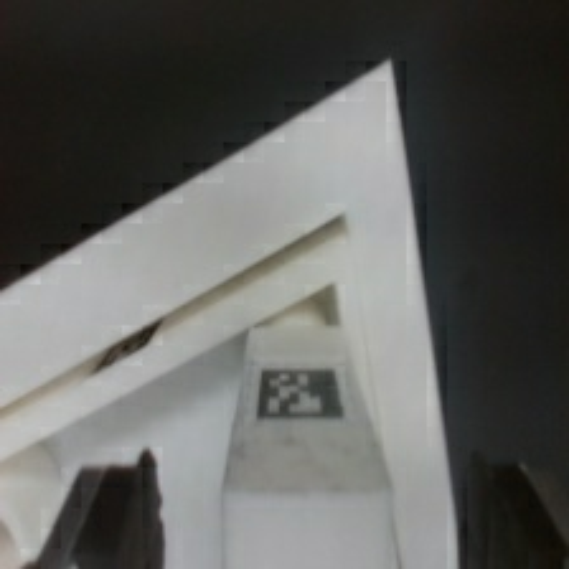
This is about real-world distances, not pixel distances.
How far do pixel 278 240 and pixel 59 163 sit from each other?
0.293ft

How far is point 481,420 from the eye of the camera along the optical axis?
16.7 centimetres

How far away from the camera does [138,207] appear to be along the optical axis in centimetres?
15.6

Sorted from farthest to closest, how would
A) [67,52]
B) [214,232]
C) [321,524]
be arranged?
[67,52]
[214,232]
[321,524]

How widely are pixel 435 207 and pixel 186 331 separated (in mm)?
98

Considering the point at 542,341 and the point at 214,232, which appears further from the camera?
the point at 542,341

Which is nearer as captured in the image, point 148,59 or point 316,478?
point 316,478

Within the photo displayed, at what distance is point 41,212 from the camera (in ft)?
0.511

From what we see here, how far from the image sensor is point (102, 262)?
0.426ft

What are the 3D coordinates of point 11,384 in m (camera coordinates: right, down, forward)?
(-0.092, 0.019, 0.133)

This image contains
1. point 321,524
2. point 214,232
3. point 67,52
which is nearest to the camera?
point 321,524

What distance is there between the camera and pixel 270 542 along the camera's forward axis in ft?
0.240

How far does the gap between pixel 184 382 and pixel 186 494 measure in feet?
0.091

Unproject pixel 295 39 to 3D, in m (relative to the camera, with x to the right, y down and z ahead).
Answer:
(0.003, -0.050, 0.149)

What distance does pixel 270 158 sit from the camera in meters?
0.127

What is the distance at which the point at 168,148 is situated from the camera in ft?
0.504

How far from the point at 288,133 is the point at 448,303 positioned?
8.0 centimetres

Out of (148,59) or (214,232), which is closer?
(214,232)

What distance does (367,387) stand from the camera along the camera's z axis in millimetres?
135

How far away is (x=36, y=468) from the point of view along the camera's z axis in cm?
15.8

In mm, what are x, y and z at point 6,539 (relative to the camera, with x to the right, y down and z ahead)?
(-122, 63, 172)

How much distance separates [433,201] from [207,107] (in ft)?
0.294

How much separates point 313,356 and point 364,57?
0.071 meters
